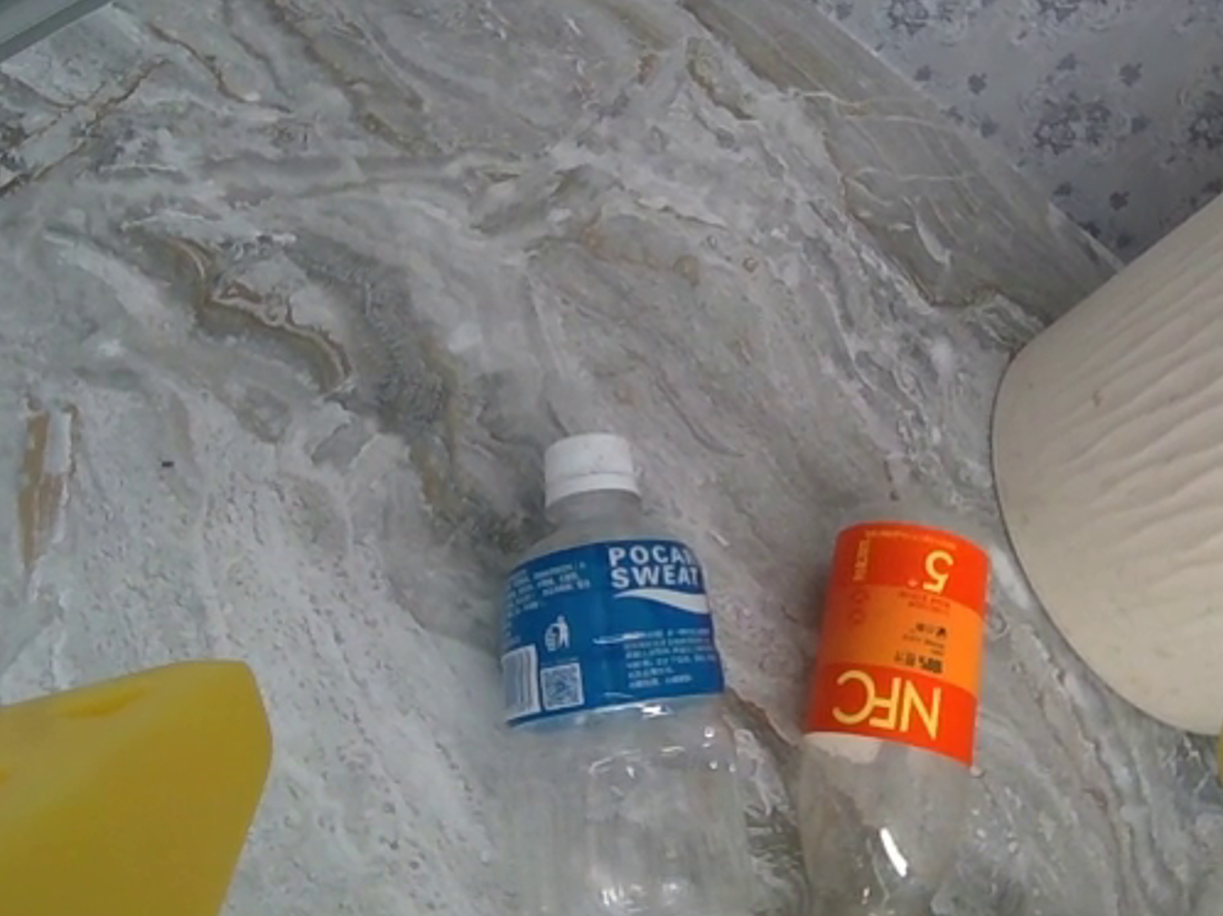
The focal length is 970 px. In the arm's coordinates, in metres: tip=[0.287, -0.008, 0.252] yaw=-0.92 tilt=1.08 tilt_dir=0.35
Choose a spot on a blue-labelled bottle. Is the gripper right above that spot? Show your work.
Blue-labelled bottle: pixel (612, 624)
Where the gripper would land: (341, 866)
Offset right in the image ≈ 0.053 m
Offset up in the image ≈ 0.061 m
Image right, in the arm's axes = (cos(yaw), sin(yaw)) = (cos(-0.92), sin(-0.92)) = (0.606, -0.796)
Image up, in the arm's axes = (-sin(yaw), cos(yaw)) = (0.796, 0.606)
Move = offset right * image right + offset up * image up = 0.053 * (0.606, -0.796) + 0.061 * (0.796, 0.606) = (0.081, -0.005) m
New position = tip + move = (0.287, -0.008) + (0.081, -0.005) = (0.368, -0.013) m
Length of the move = sqrt(0.081^2 + (-0.005)^2) = 0.081 m
Lined up (within 0.02 m)? 0.081 >= 0.02, so no
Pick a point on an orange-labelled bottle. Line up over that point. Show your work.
Orange-labelled bottle: pixel (897, 679)
Where the gripper would land: (341, 866)
Offset right in the image ≈ 0.157 m
Offset up in the image ≈ 0.059 m
Image right, in the arm's axes = (cos(yaw), sin(yaw)) = (cos(-0.92), sin(-0.92)) = (0.606, -0.796)
Image up, in the arm's axes = (-sin(yaw), cos(yaw)) = (0.796, 0.606)
Move = offset right * image right + offset up * image up = 0.157 * (0.606, -0.796) + 0.059 * (0.796, 0.606) = (0.142, -0.089) m
New position = tip + move = (0.287, -0.008) + (0.142, -0.089) = (0.429, -0.097) m
Length of the move = sqrt(0.142^2 + (-0.089)^2) = 0.168 m
Already lined up (within 0.02 m)? 0.168 >= 0.02, so no
